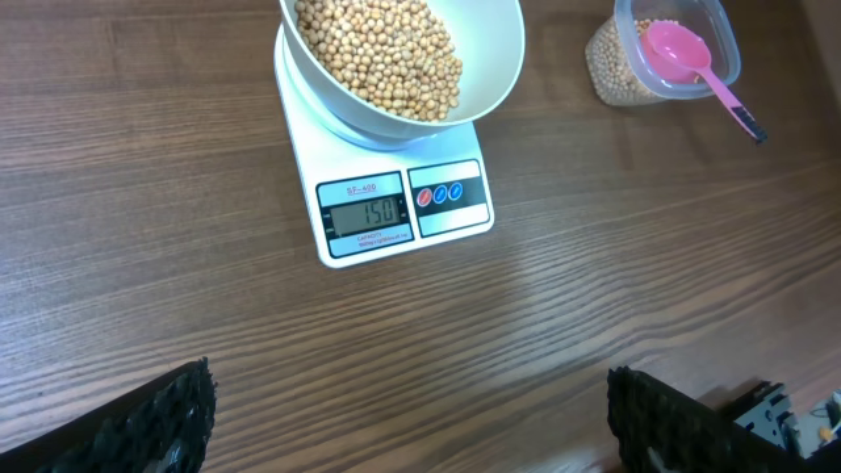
**State the distance between the gripper fingertips and the display. Tell me briefly.**
Approximately 23.0 cm.

**How distant is the white bowl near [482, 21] from the gripper fingertips? Tell me briefly.**
Estimated at 30.2 cm.

**Along the approach vector, what's the offset from the TCP to the white scale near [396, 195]? Tell me briefly.**
Roughly 23.7 cm.

**How far left or right of the fingertips is the white scale? Tell me briefly.**
Estimate: 2.0 cm to the left.

